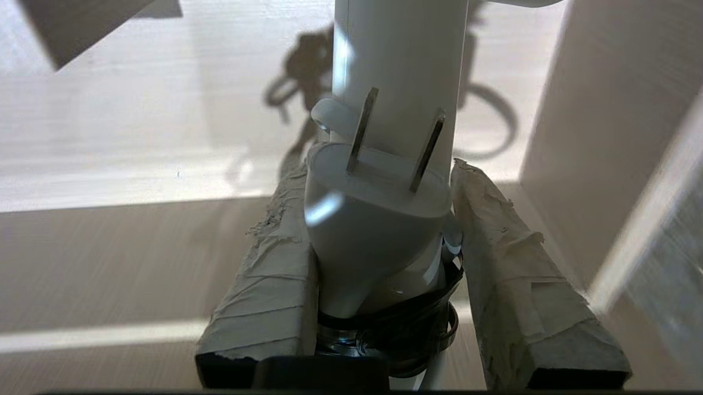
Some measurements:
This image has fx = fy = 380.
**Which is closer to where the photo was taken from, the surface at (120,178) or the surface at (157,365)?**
From the camera's viewpoint, the closer of the surface at (120,178) and the surface at (157,365) is the surface at (157,365).

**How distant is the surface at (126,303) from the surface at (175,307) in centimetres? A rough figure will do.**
A string stretched from the surface at (175,307) to the surface at (126,303) would measure 4 cm.

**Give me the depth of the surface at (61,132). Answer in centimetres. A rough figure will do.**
The image puts the surface at (61,132) at a depth of 29 cm.

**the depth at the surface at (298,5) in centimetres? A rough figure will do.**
The distance between the lens and the surface at (298,5) is 24 cm.

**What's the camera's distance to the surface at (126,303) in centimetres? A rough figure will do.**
The z-distance from the camera to the surface at (126,303) is 26 cm.

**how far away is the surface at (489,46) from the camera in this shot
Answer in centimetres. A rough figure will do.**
The distance between the camera and the surface at (489,46) comes out to 26 cm.

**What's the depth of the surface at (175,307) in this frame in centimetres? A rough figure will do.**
The distance between the camera and the surface at (175,307) comes out to 26 cm.

